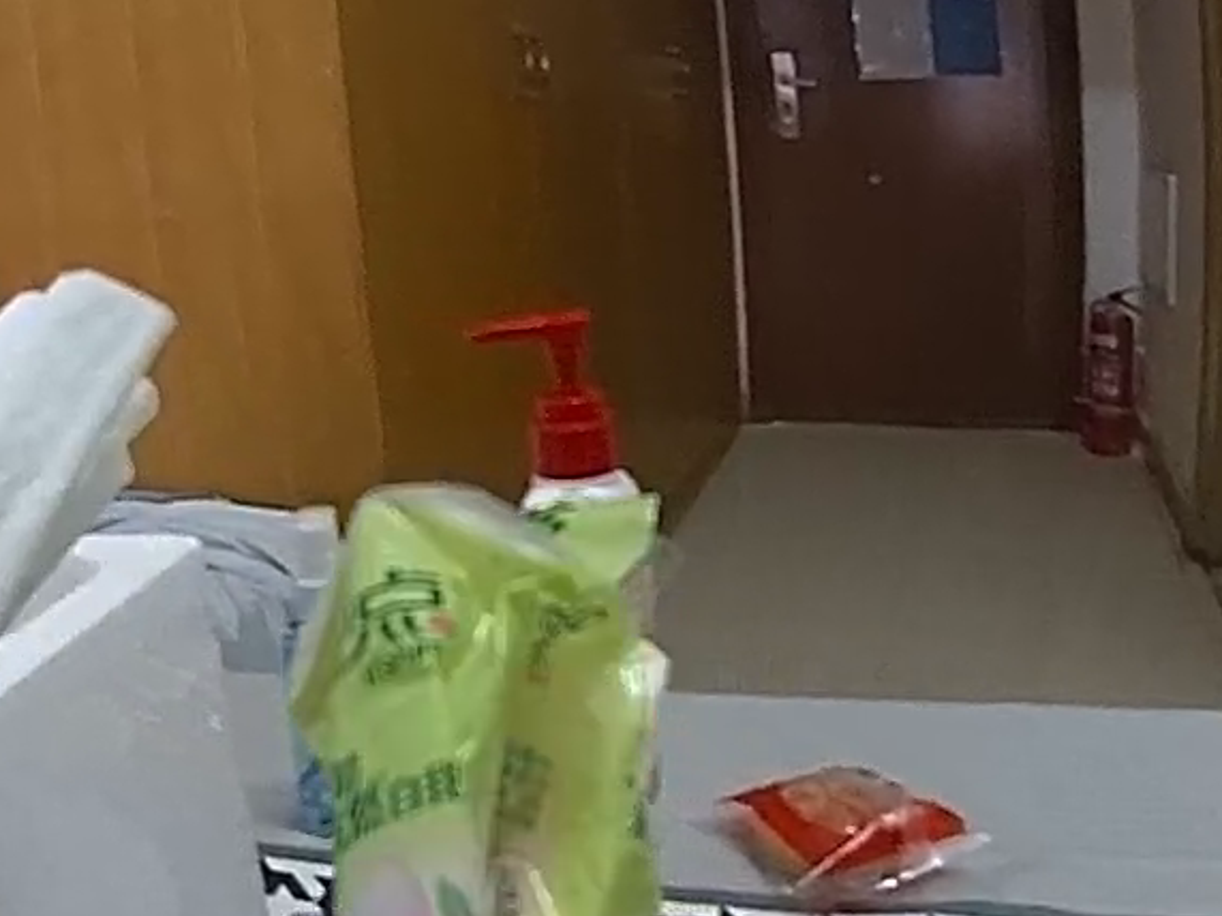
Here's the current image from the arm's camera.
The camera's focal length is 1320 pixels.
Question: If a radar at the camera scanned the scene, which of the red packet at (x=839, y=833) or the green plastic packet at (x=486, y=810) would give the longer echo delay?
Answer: the red packet

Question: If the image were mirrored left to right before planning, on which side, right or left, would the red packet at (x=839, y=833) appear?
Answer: left

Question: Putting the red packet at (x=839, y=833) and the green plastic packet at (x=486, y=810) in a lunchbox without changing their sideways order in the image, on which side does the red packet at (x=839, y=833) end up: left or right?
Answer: right

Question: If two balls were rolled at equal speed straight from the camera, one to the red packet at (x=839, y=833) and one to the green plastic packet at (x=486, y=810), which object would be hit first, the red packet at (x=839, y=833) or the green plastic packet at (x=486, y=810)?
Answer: the green plastic packet

